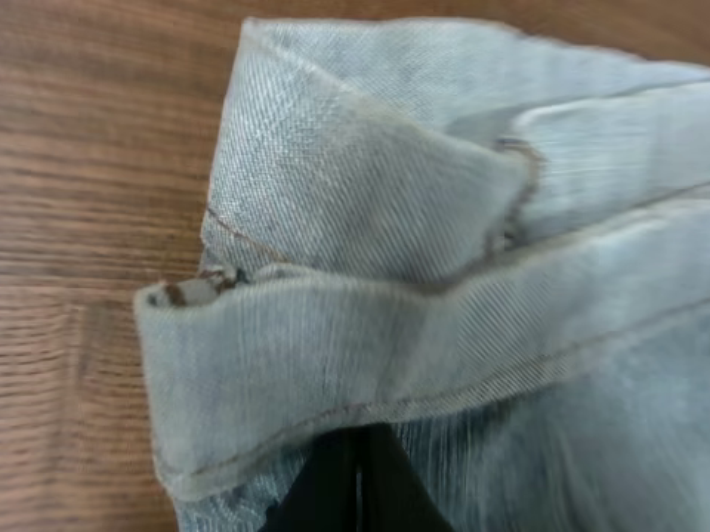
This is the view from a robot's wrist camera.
[INFO] deeper of point (416, 500) and point (17, 433): point (17, 433)
[INFO] point (178, 503) or point (642, 22) nearer camera: point (178, 503)
[INFO] farther from camera (point (366, 321) vs point (410, 489)): point (366, 321)
[INFO] point (17, 433) distance from point (416, 500): 82 millimeters
[INFO] 3D dist point (410, 489) to point (366, 321): 50 millimeters
[INFO] point (610, 135) distance from viewpoint: 146 millimeters
